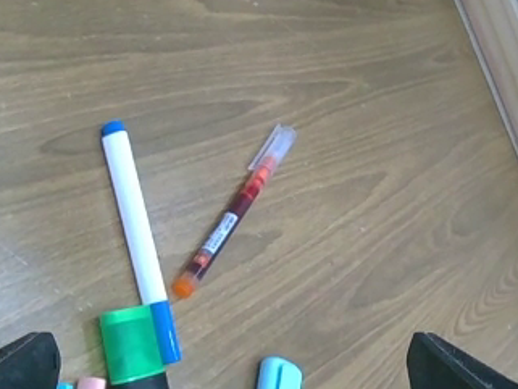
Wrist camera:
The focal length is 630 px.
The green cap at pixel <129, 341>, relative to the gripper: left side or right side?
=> left
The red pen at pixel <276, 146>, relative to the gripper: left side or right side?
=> right
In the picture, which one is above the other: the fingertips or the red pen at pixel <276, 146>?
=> the red pen at pixel <276, 146>
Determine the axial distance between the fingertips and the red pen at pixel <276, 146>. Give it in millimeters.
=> 231 millimeters
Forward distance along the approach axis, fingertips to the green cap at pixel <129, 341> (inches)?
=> 3 inches
